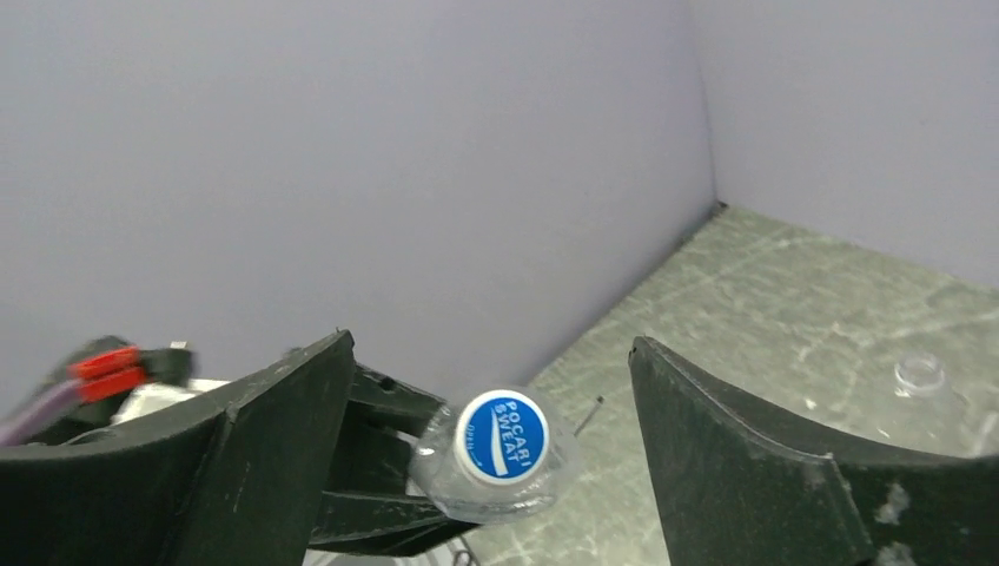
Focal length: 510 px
A gripper closing on the bottle cap @ 501,435 needs an opening of about 29 mm.
The bottle cap @ 501,435 is at a depth of 156 mm.
